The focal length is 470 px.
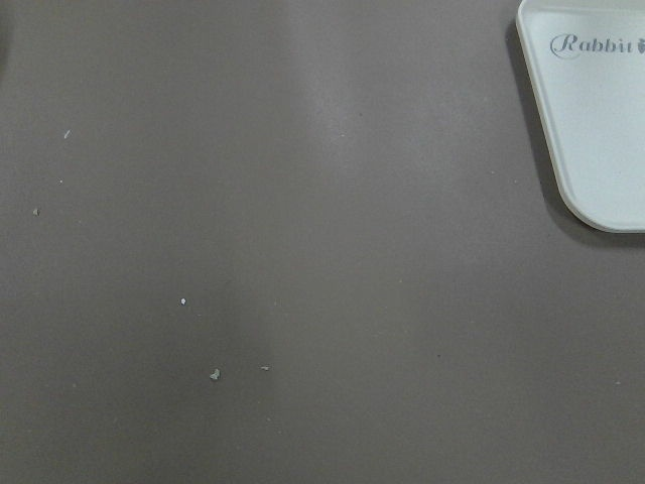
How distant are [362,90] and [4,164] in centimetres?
25.4

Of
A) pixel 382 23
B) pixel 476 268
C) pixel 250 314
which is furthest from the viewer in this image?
pixel 382 23

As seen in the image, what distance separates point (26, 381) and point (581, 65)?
1.486ft

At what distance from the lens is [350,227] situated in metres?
0.31

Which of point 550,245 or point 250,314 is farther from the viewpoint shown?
point 550,245

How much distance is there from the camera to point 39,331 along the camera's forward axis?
0.27 m

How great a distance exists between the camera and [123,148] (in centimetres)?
32.2

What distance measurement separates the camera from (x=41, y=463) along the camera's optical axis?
246 mm

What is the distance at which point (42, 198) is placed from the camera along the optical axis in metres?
0.30

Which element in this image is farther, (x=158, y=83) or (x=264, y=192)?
(x=158, y=83)

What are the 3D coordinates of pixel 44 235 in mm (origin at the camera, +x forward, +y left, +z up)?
(294, 175, 6)

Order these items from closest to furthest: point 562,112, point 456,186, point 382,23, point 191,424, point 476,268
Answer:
point 191,424 < point 476,268 < point 456,186 < point 562,112 < point 382,23

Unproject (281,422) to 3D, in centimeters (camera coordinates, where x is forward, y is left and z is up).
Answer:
(26.2, 2.3, -9.9)

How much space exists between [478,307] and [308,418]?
125 millimetres

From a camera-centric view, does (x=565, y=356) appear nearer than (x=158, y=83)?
Yes

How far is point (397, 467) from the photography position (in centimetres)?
25.7

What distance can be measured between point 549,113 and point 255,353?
0.921 feet

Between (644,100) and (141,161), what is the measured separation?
38.7 centimetres

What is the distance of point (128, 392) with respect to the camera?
262 millimetres

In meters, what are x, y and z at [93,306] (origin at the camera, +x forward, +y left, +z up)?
(0.280, 0.137, -0.037)

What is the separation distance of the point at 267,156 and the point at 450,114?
142mm

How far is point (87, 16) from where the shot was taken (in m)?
0.37

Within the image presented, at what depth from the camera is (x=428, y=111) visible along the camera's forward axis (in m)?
0.35
